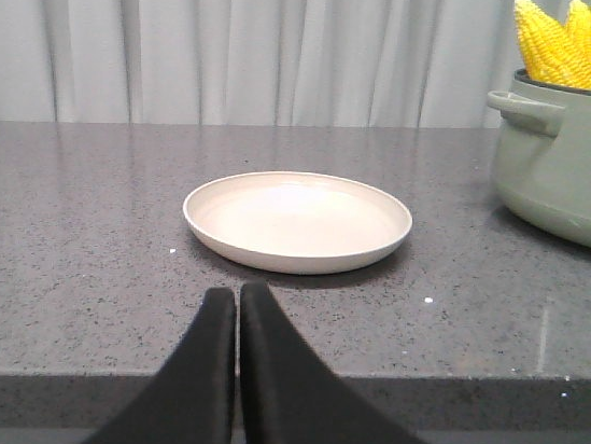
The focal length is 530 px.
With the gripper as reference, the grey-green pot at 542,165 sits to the right.
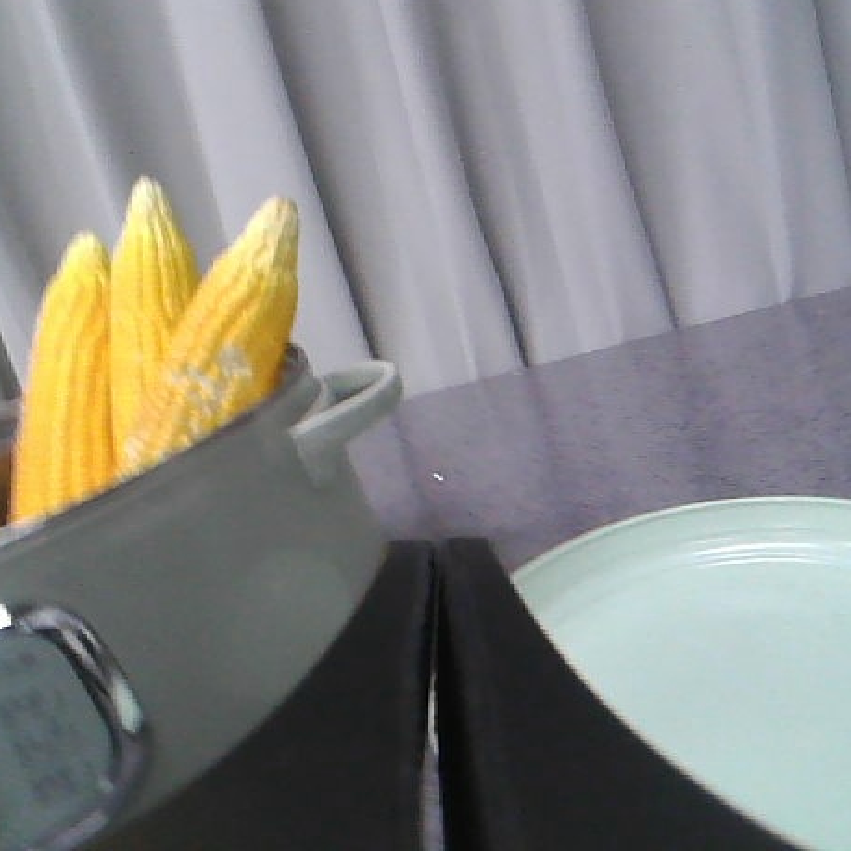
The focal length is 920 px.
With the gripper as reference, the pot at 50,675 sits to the left.
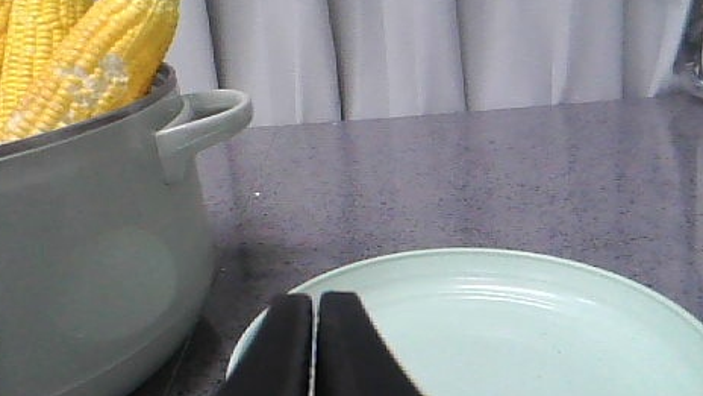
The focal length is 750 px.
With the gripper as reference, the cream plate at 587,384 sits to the right.
